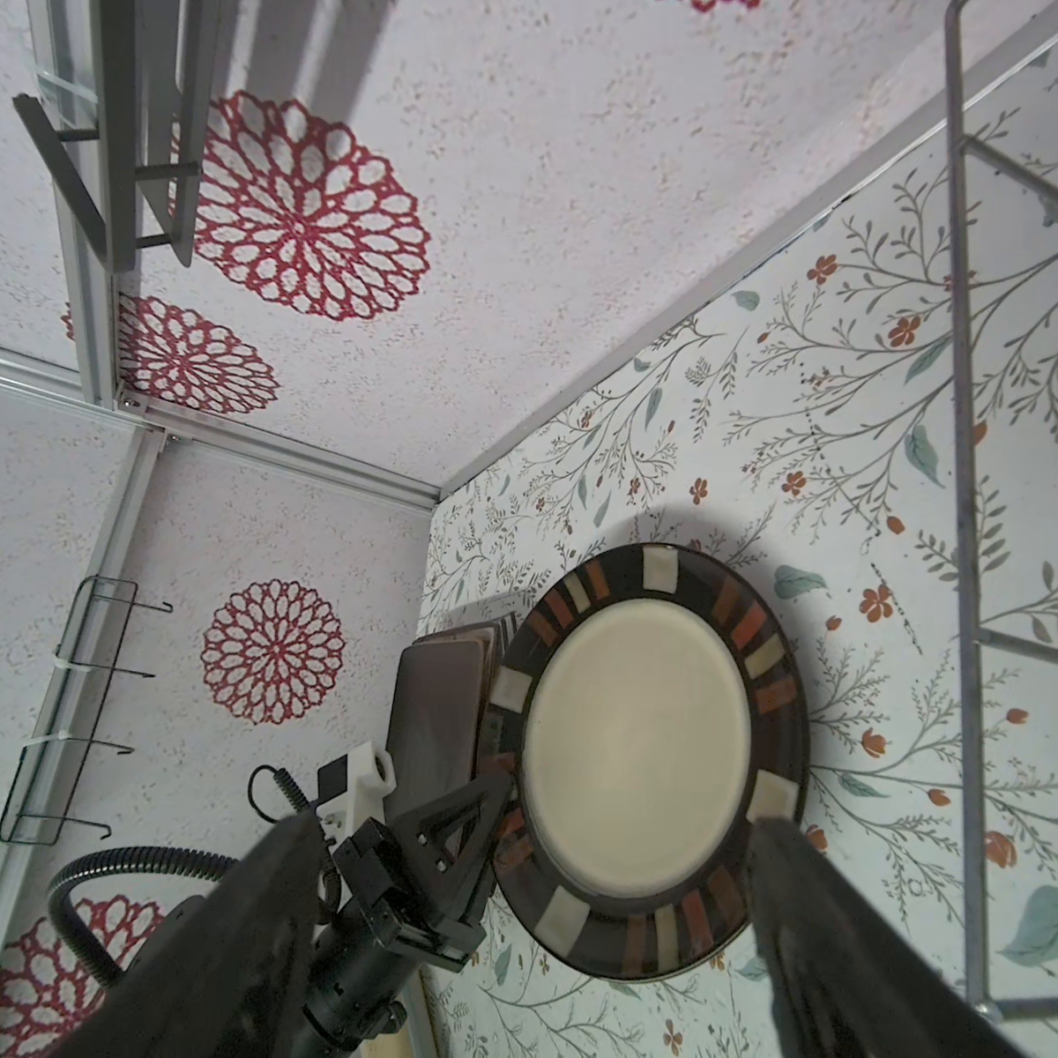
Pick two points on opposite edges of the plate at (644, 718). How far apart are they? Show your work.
Physical size ≈ 23.4 cm
Edges: (546, 949), (731, 570)
Apparent size = √((731 − 546)² + (949 − 570)²) = 422 px
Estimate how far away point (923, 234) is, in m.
0.311
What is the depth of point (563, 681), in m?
0.426
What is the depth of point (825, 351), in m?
0.346
